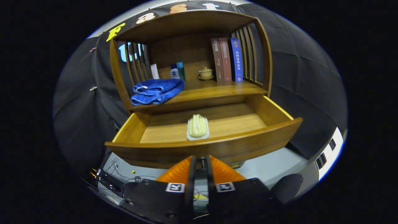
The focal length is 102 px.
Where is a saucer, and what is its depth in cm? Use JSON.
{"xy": [206, 78], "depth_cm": 50.8}
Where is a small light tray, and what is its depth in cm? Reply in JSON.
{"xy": [190, 135], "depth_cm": 30.6}
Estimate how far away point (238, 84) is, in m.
0.402
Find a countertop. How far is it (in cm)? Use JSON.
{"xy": [224, 88], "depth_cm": 36.8}
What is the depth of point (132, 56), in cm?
30.4
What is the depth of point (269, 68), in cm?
25.3
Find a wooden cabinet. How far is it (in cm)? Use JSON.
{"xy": [192, 62], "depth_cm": 53.3}
